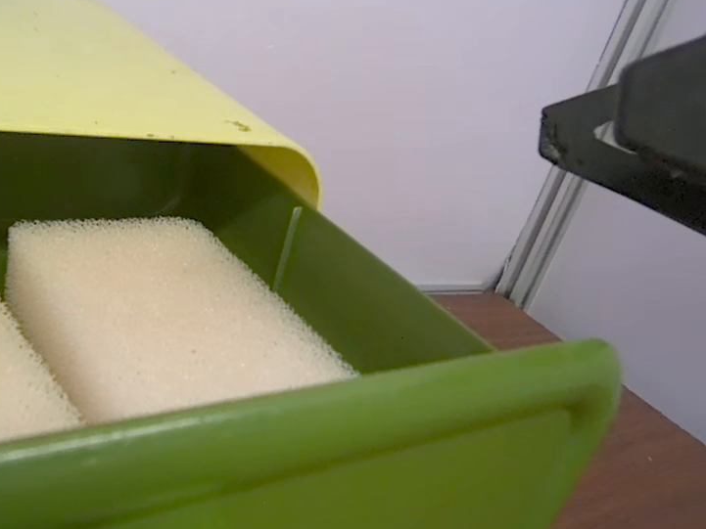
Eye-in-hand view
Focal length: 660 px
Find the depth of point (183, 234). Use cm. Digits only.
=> 20.6
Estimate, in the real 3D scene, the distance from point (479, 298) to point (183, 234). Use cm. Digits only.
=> 59.6
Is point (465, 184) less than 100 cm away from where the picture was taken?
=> Yes
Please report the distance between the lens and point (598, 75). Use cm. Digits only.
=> 73.5
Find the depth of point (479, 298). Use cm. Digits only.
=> 77.1
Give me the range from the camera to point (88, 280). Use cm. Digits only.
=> 16.2
